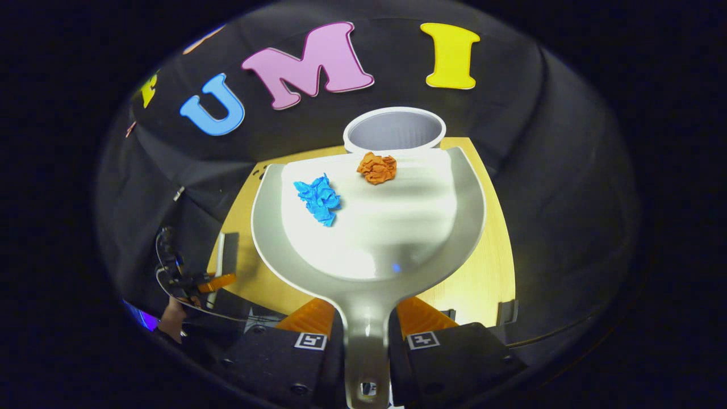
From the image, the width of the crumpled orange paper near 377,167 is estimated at 3.4 cm.
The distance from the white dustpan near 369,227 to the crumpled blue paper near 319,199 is 5.1 cm.
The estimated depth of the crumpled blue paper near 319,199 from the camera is 15.4 cm.
